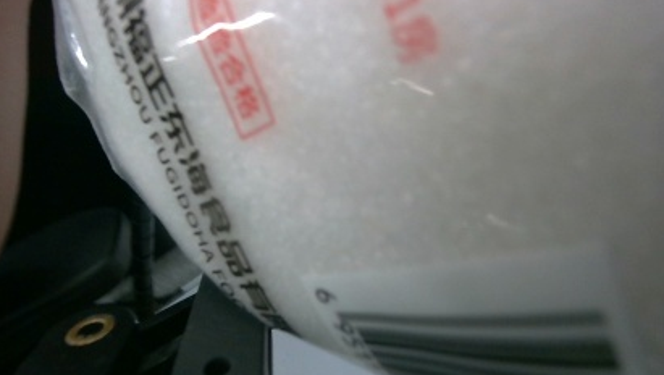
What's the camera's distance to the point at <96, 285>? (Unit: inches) 7.9 in
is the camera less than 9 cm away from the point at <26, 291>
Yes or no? no
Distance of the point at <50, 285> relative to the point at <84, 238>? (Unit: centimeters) 3.9 cm
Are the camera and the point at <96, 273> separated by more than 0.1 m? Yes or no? yes
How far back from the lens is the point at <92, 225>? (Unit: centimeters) 23.9 cm
